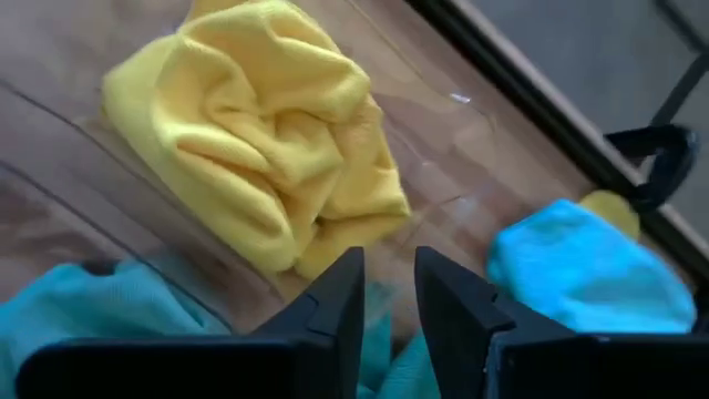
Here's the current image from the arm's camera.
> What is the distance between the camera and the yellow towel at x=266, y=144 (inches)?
Roughly 9.3 in
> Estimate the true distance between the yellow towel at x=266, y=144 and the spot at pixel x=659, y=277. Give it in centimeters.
Roughly 36.6 cm
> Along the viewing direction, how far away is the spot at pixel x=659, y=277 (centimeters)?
Roughly 32.8 cm
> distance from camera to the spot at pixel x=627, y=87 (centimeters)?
Roughly 146.4 cm
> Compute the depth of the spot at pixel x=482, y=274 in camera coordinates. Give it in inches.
Roughly 13.5 in
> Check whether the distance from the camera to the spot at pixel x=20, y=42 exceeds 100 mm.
Yes
